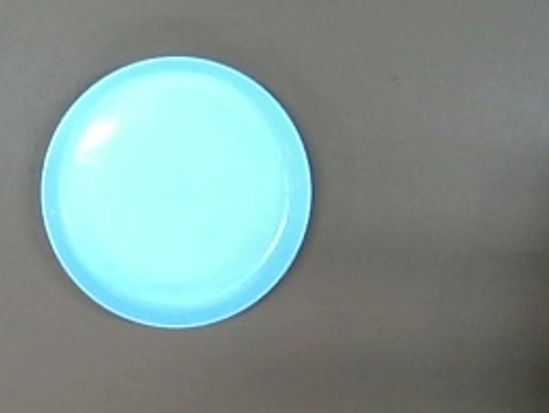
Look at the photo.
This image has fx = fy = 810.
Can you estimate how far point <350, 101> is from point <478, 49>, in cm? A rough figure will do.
10 cm.
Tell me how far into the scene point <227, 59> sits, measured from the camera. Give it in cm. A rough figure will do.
58 cm.
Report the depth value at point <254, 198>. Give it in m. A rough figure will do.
0.58 m.
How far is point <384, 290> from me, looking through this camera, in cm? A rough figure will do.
60 cm.
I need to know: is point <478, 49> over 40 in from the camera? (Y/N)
N.
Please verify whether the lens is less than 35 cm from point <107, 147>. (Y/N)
N.
